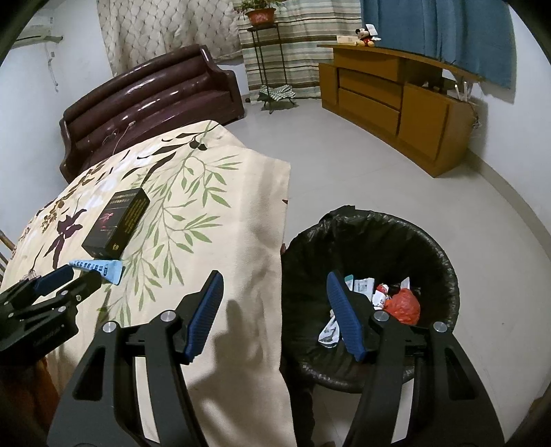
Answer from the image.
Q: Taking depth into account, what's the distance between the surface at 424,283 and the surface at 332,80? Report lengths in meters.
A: 1.803 m.
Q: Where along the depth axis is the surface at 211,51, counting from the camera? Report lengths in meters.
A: 1.802 m.
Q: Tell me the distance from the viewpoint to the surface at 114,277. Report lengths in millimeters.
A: 151 mm.
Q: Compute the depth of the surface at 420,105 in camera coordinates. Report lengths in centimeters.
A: 83.7 cm.
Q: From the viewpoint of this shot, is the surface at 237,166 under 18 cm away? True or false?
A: False.
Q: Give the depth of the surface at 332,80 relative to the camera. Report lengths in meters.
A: 1.472 m.
